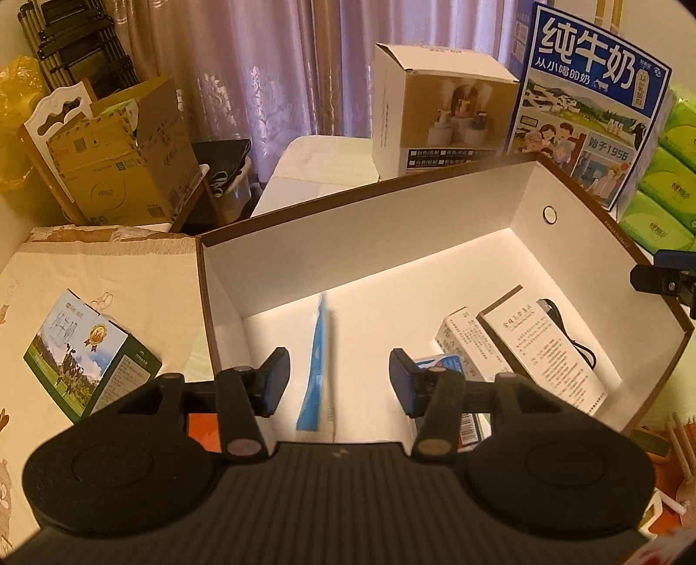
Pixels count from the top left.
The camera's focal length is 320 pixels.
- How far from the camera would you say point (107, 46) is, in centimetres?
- From the viewpoint of this photo, point (107, 46) is 93.6 cm away.
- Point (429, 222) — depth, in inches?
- Point (429, 222) sits 11.8 in from the camera.
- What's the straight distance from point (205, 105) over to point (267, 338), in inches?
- The segment joining point (205, 105) and point (267, 338) has a length of 56.8 in.
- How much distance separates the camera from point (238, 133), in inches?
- Point (238, 133) lies at roughly 56.3 in from the camera.
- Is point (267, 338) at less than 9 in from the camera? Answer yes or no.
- No.
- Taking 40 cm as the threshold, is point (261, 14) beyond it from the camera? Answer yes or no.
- Yes.
